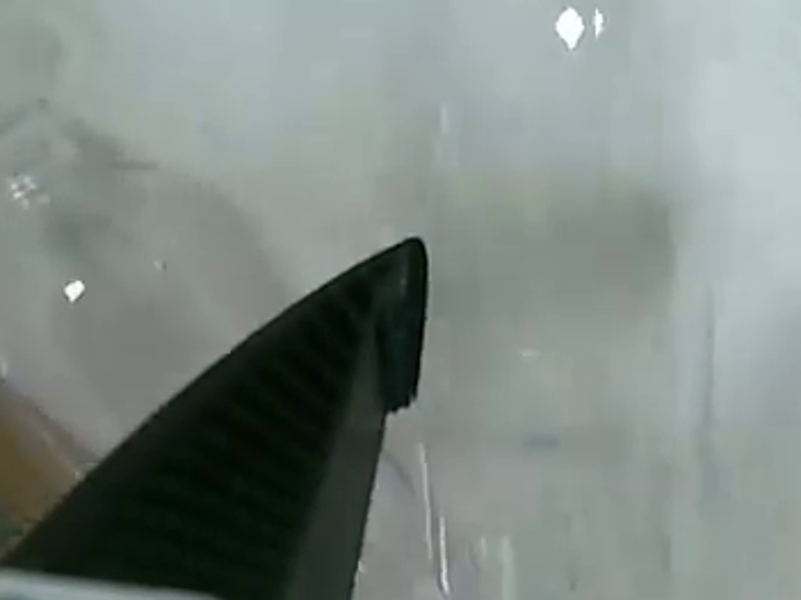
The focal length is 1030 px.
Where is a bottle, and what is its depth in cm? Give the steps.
Location: (555, 434)
Opposite edges: (395, 182), (680, 172)
Apparent size = sqrt((680 - 395)^2 + (182 - 172)^2) = 285 px
Physical size: about 4.5 cm
Distance from the camera = focal length * physical size / apparent size = 1030 * 4.5 / 285 = 16.3 cm
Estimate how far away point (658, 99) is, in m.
0.15
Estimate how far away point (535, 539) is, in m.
0.18
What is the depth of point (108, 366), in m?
0.18
